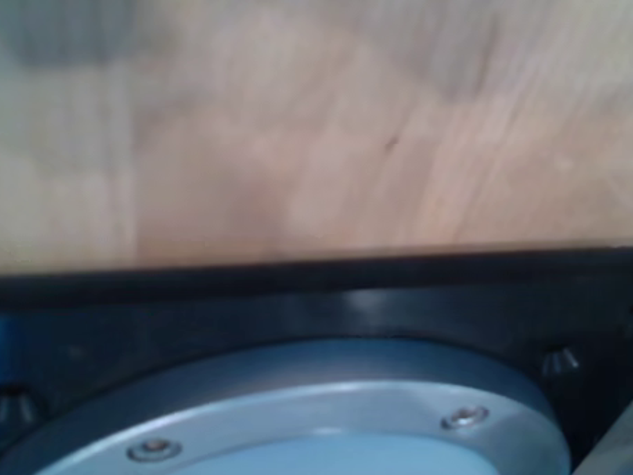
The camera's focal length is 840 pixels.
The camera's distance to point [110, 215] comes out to 11.8 cm.
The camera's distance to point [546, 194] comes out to 13.2 cm.
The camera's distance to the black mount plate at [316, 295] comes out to 13.3 cm.
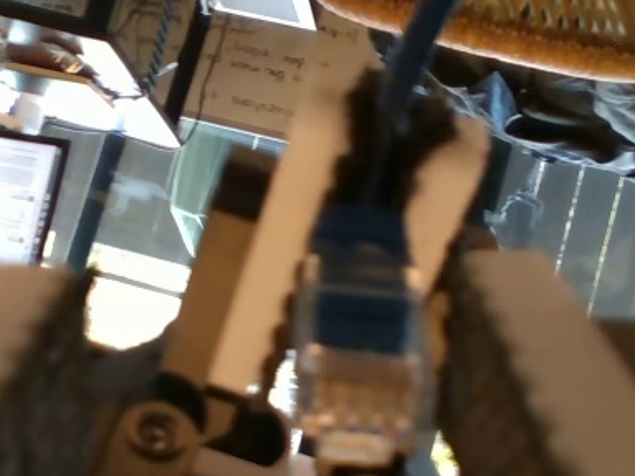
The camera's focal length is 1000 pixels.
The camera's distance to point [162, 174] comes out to 289.6 cm.
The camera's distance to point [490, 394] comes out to 9.5 cm.
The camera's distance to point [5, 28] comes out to 173.0 cm.
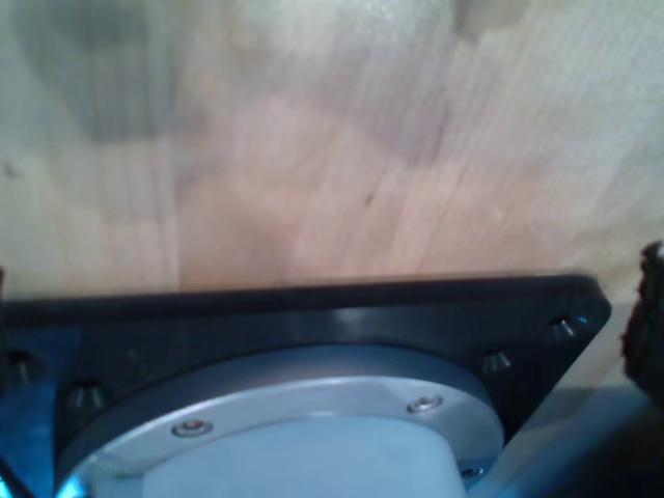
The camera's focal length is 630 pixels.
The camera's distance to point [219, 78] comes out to 9.2 cm.
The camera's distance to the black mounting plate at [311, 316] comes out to 13.3 cm.
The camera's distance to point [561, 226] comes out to 13.5 cm.
